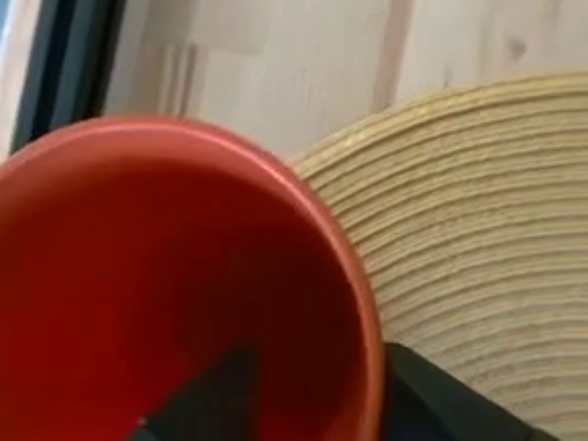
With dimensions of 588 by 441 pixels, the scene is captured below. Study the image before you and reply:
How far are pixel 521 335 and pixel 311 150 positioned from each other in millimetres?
85

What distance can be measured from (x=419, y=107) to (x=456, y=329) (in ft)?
0.225

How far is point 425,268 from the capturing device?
20.1cm

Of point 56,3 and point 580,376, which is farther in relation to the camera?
point 56,3

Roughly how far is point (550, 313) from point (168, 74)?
142mm

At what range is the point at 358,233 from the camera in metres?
0.205

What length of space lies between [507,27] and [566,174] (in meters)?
0.049

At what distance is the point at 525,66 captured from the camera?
207 mm

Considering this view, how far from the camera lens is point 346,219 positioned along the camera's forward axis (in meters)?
0.206

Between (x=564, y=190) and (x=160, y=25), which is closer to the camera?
(x=564, y=190)

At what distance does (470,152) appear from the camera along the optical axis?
0.204 metres

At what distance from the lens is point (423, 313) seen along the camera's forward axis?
0.654ft

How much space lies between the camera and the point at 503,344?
0.640 ft

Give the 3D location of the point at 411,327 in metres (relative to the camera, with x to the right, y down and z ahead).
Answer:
(0.035, 0.032, 0.199)

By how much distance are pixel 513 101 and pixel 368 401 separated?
0.137m

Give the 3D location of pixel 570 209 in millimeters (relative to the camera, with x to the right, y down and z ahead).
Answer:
(81, -3, 197)

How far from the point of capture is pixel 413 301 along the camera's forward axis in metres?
0.200

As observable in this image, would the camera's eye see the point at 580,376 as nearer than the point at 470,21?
Yes

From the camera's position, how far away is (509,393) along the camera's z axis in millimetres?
193

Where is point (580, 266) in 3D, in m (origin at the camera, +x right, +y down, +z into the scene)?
(0.083, 0.014, 0.195)

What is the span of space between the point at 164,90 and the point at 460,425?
173mm
